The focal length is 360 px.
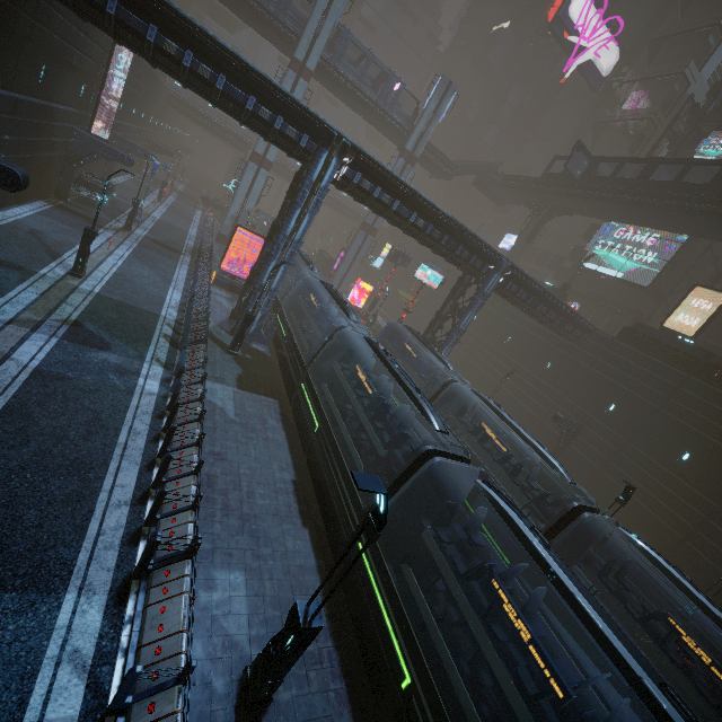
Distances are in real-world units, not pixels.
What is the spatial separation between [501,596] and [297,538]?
6.40 meters

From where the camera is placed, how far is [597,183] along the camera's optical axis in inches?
1423

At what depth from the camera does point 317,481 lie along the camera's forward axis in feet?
43.1

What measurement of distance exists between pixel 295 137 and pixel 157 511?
54.9ft

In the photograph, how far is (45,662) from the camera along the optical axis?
6094 millimetres

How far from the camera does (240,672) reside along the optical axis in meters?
7.39

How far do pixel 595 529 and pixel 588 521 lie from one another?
0.94m

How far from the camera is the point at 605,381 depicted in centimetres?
2909

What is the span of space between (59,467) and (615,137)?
72833mm

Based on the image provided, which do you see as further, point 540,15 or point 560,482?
point 540,15

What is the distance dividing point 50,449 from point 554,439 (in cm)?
3302

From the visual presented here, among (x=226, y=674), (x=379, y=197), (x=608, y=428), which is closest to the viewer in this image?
(x=226, y=674)

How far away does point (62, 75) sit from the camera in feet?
67.2

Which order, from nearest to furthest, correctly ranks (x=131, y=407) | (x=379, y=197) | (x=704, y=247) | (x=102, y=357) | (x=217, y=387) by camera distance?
1. (x=131, y=407)
2. (x=102, y=357)
3. (x=217, y=387)
4. (x=379, y=197)
5. (x=704, y=247)

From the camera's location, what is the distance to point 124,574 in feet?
25.6

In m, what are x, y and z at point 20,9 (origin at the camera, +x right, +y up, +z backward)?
(-14.12, 14.59, -14.98)

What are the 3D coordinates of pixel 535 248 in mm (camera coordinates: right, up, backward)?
(28169, 18141, -58344)

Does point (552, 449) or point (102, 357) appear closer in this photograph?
point (102, 357)

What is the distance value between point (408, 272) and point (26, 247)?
4798 cm

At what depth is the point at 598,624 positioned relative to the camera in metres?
6.10

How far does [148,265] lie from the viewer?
23.6m

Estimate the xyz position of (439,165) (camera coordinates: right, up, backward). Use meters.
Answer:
(9.73, 24.30, -44.81)

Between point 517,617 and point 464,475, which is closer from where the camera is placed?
point 517,617
